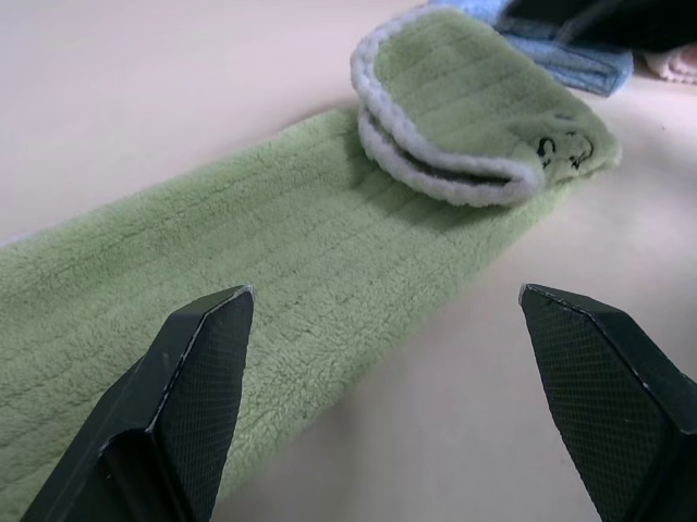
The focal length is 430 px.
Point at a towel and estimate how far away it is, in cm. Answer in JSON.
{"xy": [465, 122], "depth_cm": 19.1}
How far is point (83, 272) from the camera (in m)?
0.136
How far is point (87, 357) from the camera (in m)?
0.121
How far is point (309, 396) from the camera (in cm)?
12.3
